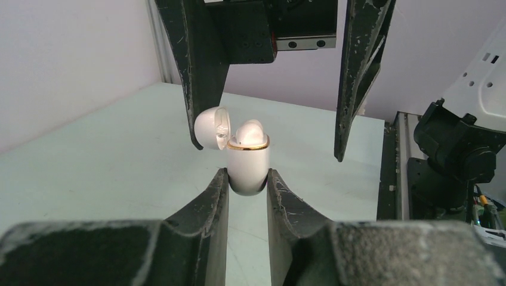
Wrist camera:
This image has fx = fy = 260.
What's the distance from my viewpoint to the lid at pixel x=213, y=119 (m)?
Close to 0.128 m.

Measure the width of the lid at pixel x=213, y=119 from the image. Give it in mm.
Around 19 mm, I'd say.

